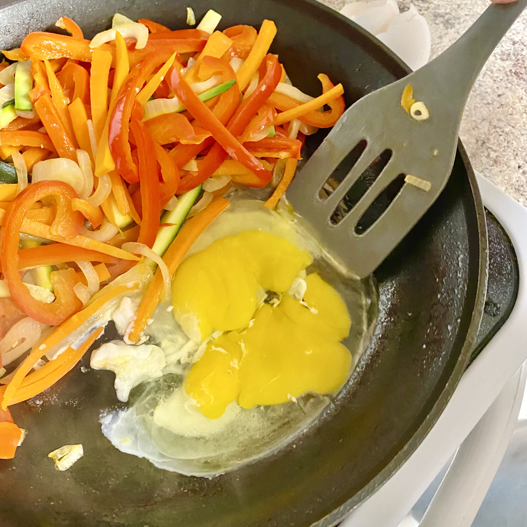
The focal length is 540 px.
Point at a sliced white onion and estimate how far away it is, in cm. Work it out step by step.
Location: (156, 259)
Endpoints: (133, 241), (170, 295)
Apparent size = √((170 - 133)² + (295 - 241)²) = 65 px
True size ≈ 3.1 cm
Depth = focal length × true size / apparent size = 540 × 3.1 / 65 = 25.8 cm
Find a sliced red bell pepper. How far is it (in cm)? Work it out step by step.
Location: (237, 129)
Endpoints: (182, 193), (279, 63)
Apparent size = √((279 - 182)² + (193 - 63)²) = 162 px
True size ≈ 7.8 cm
Depth = focal length × true size / apparent size = 540 × 7.8 / 162 = 26.0 cm
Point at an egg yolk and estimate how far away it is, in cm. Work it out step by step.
Location: (264, 333)
Endpoints: (206, 249), (307, 392)
Apparent size = √((307 - 206)² + (392 - 249)²) = 175 px
True size ≈ 8.4 cm
Depth = focal length × true size / apparent size = 540 × 8.4 / 175 = 25.9 cm
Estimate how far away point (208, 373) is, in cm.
25.3
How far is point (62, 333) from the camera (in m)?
0.250
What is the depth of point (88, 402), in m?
0.256
